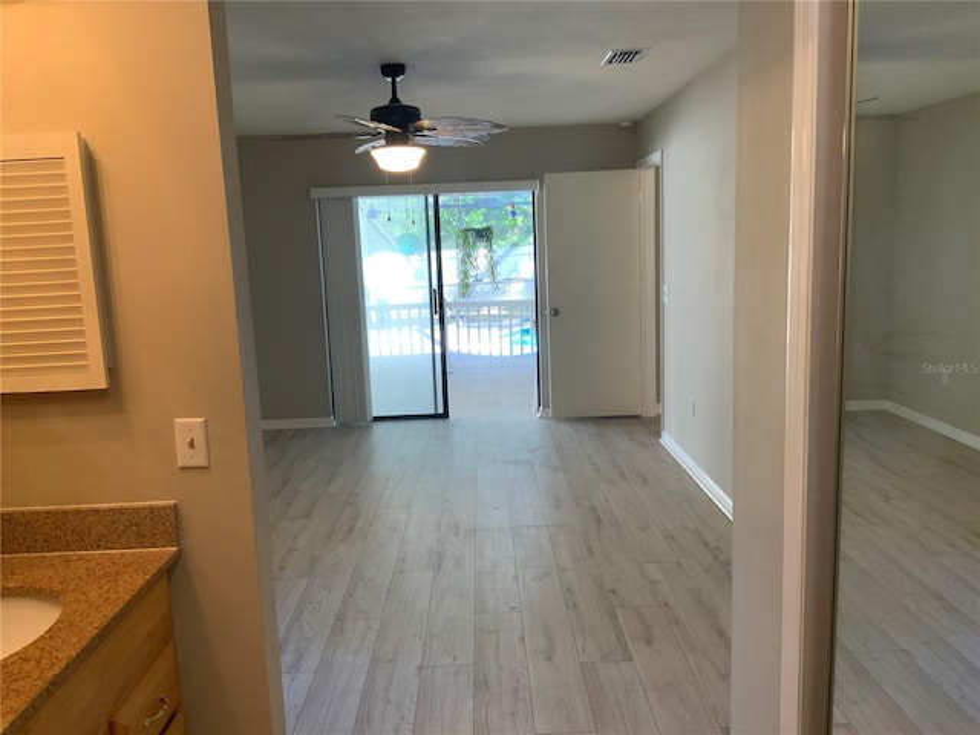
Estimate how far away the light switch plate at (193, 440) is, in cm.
151.2
